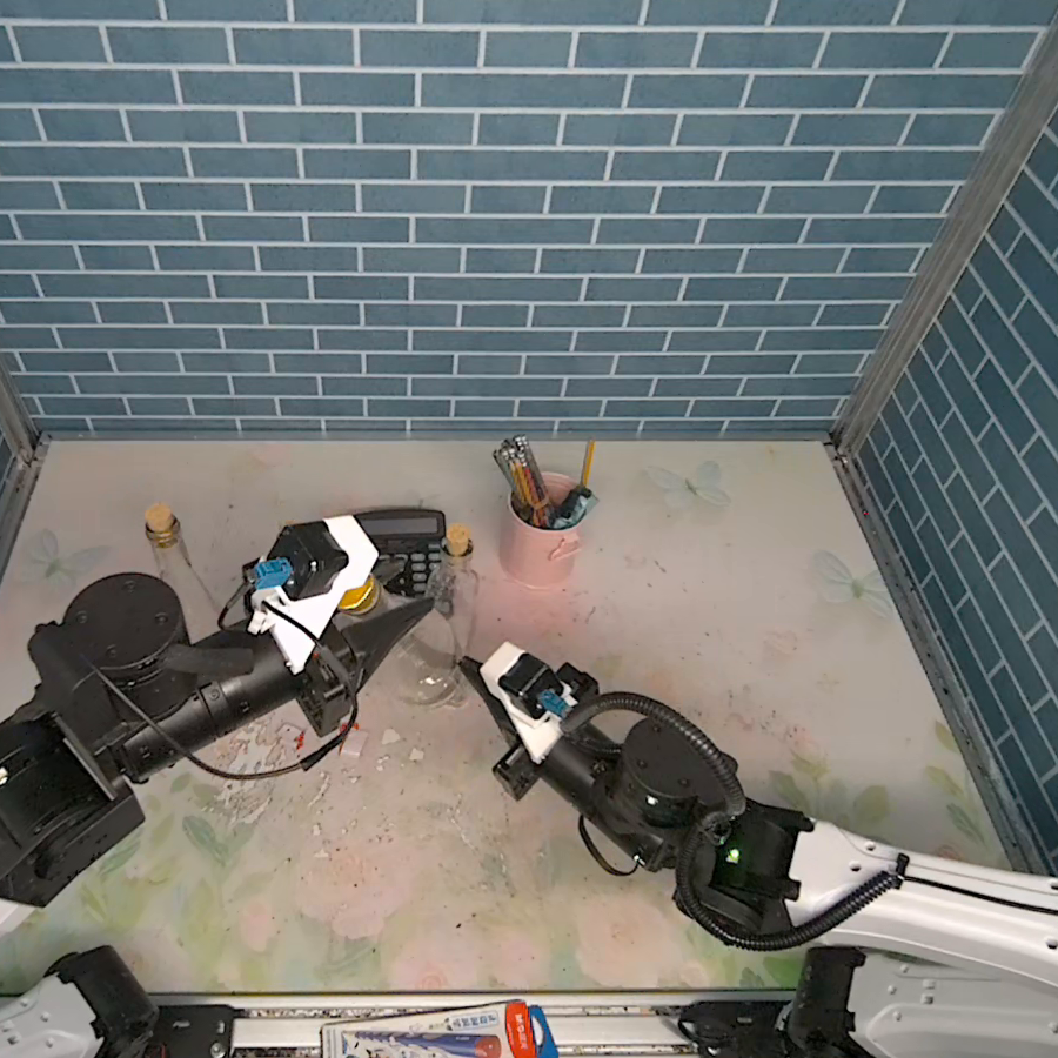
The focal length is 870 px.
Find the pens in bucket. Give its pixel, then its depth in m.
(514, 456), 0.970 m
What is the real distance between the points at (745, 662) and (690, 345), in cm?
42.5
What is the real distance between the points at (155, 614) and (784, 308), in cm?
96.1
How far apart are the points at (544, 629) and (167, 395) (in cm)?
61.8
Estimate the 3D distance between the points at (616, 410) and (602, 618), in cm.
34.2
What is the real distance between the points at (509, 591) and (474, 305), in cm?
36.8
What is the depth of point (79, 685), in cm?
39.8
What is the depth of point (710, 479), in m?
1.21
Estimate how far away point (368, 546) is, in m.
0.47
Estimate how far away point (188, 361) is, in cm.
117.5
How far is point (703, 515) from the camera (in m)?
1.16
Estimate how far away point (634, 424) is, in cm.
127.4
